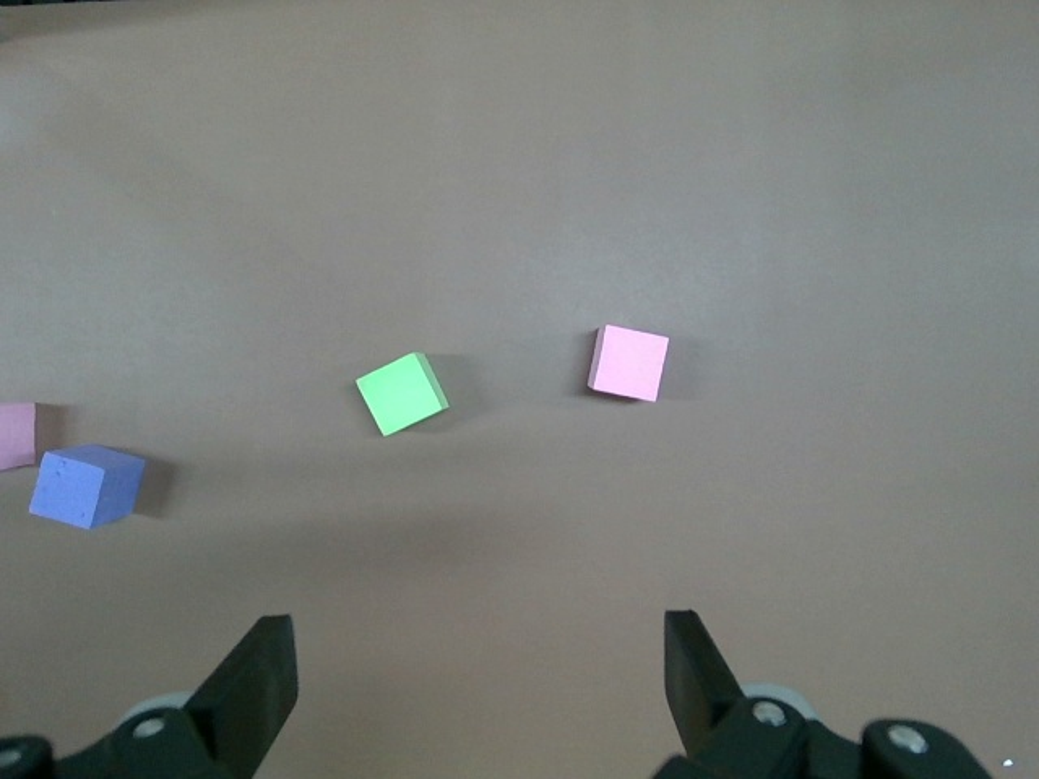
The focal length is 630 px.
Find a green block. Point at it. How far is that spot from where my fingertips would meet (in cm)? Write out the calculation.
Where the fingertips would meet: at (482, 620), depth ≈ 16.4 cm
Green block: at (401, 395), depth ≈ 57.8 cm
Forward = object depth − fingertip depth = 57.8 − 16.4 = 41.4 cm
Right of the fingertips ≈ -10.1 cm
Down from the fingertips ≈ -5.7 cm
Total distance = √(forward² + right² + down²) = √(41.4² + (-10.1)² + (-5.7)²) = 43.0 cm
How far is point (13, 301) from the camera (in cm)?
63.2
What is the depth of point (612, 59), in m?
0.60
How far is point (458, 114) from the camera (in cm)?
61.2
